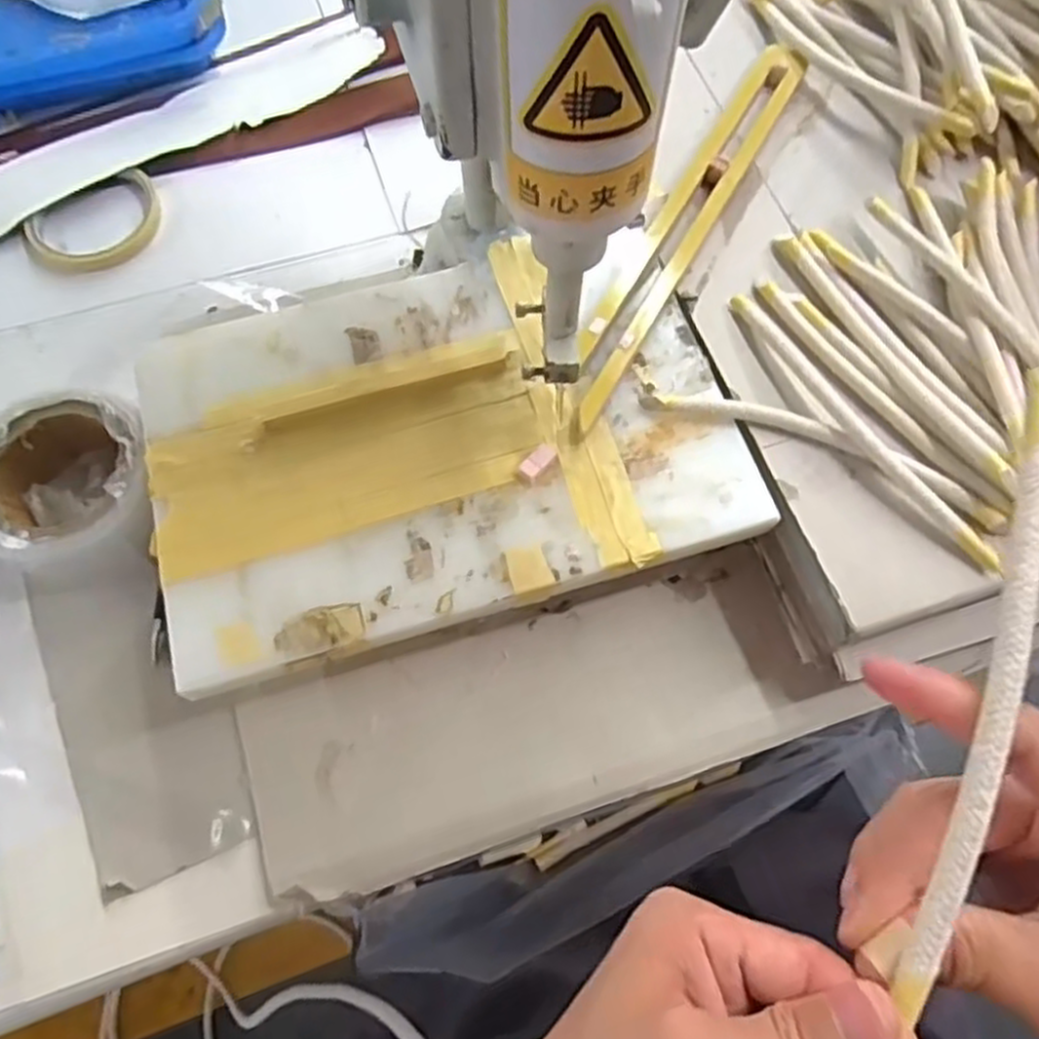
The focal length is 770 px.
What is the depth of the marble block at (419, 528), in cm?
39.9
